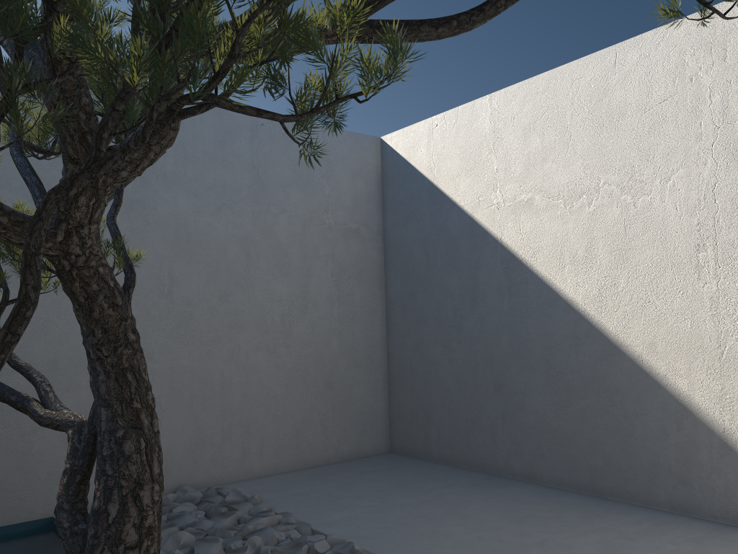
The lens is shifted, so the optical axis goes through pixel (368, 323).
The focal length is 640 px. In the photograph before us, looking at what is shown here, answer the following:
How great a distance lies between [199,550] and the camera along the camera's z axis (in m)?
3.14

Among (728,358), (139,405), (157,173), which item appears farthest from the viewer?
(157,173)

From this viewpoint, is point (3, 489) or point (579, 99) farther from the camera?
point (579, 99)

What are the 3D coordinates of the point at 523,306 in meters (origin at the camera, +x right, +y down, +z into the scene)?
(1.07, -0.12, 4.41)

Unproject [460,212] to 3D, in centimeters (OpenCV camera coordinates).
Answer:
(70, -84, 485)

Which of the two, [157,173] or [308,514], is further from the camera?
[157,173]

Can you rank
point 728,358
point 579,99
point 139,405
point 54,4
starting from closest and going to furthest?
point 54,4
point 139,405
point 728,358
point 579,99

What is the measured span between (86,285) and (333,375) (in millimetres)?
3929

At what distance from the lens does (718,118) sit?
338cm

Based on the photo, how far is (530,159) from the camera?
4337 mm

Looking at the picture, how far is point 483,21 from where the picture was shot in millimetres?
981

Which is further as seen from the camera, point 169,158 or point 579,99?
point 169,158

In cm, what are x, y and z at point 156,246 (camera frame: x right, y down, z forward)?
(-145, -52, 435)

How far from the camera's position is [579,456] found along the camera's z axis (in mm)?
4091

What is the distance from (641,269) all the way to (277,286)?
2595mm

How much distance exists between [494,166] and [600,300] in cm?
129

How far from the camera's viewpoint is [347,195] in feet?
17.6

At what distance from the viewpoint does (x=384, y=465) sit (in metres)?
5.05

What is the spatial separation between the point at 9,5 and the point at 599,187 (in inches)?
147

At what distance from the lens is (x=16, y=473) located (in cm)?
380

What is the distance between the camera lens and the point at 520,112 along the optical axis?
173 inches

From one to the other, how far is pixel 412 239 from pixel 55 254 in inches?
163

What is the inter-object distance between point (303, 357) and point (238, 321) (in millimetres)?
633
